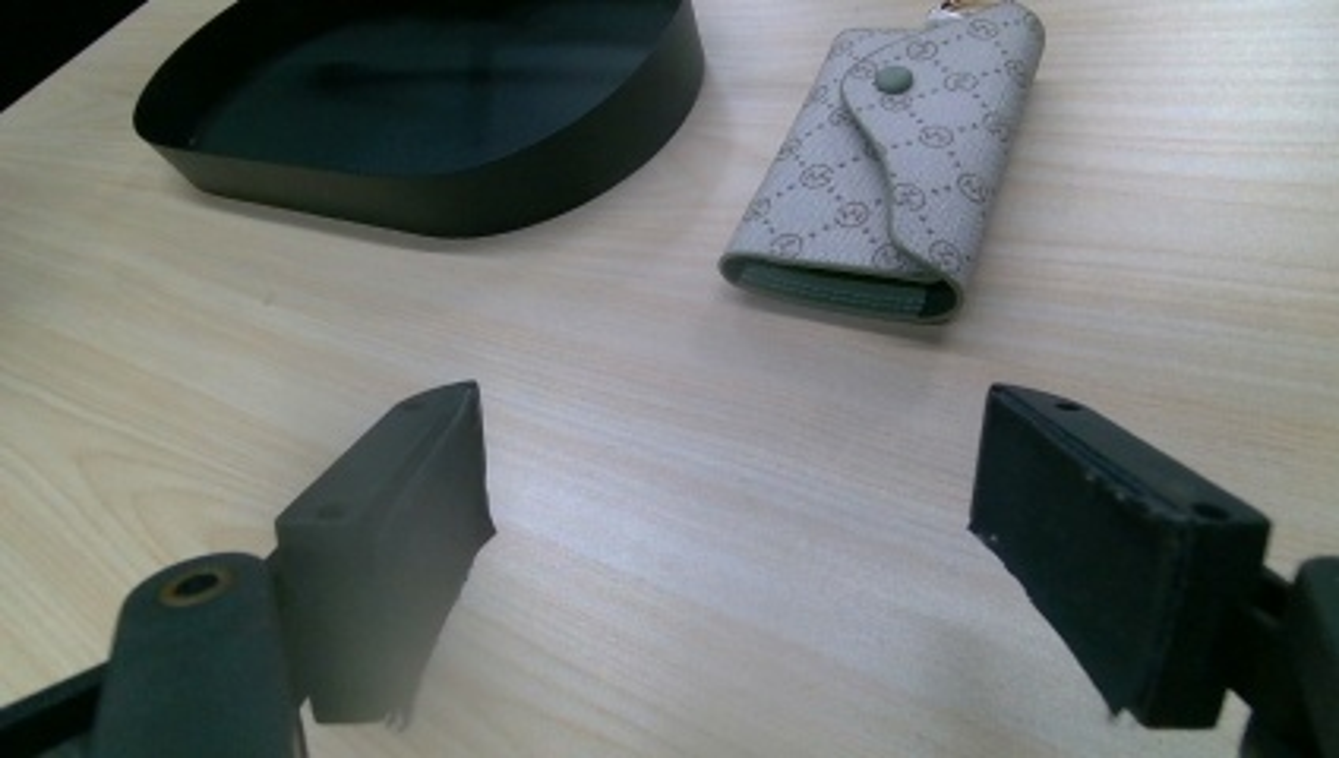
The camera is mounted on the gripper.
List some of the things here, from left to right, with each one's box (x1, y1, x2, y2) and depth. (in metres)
black oval tray: [133, 0, 704, 237]; 0.290 m
beige patterned wallet: [720, 3, 1045, 322]; 0.177 m

